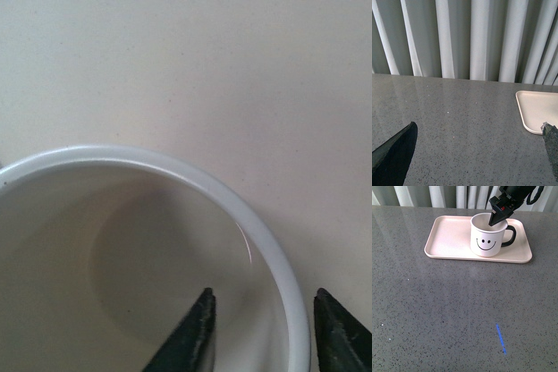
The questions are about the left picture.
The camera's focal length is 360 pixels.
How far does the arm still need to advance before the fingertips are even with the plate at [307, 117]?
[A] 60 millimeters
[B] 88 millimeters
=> [B]
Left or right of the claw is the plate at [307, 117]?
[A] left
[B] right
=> [B]
